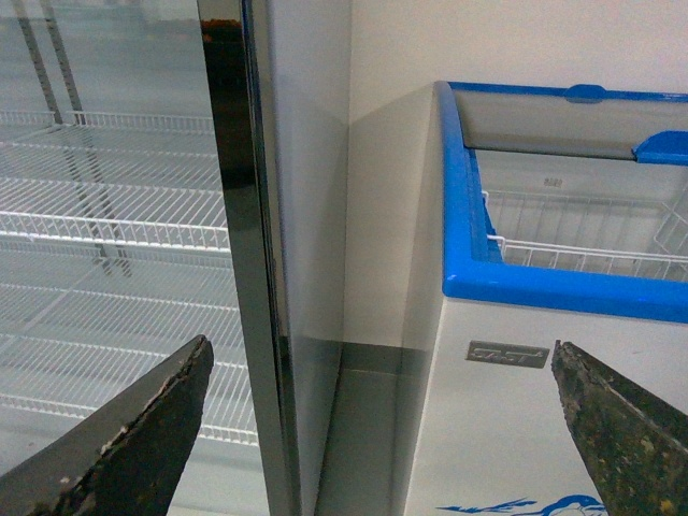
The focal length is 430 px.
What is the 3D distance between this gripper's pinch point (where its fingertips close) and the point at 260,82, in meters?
0.249

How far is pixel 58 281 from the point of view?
0.927 m

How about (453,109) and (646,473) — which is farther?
(453,109)

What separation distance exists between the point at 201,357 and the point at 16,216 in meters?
0.558

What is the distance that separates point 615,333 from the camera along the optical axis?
34.8 cm

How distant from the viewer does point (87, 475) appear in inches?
2.33

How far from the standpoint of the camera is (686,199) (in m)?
0.740

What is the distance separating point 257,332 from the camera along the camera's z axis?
40.5 cm

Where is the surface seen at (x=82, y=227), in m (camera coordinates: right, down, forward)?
(-0.304, -0.042, 0.495)

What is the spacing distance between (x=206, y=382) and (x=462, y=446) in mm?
418

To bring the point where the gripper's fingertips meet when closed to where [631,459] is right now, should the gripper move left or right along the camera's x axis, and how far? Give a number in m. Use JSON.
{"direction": "right", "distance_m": 0.043}

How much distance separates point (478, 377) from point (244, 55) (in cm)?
32.7

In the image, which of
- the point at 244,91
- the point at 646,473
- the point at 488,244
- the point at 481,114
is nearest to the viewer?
the point at 646,473

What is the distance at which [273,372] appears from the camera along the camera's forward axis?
0.427m

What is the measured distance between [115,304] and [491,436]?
30.44 inches

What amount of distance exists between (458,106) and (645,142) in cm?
24.9

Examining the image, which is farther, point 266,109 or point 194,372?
point 266,109

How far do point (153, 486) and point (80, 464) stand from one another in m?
0.019

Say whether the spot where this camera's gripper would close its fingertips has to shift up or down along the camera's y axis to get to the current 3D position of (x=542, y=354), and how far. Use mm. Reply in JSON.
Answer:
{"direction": "down", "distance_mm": 57}

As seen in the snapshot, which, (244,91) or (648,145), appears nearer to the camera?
(244,91)

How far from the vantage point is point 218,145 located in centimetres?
30.6

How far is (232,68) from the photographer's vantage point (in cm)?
27.3

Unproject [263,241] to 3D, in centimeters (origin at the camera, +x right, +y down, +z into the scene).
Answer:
(-6.6, -1.8, 35.4)

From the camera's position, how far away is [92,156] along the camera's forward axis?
0.744m

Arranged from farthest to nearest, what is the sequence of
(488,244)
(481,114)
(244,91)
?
1. (481,114)
2. (488,244)
3. (244,91)

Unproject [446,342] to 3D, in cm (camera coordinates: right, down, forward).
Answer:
(9.1, 6.9, 37.7)

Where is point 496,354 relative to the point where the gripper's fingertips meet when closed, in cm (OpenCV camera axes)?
(12.6, 5.9, 27.6)
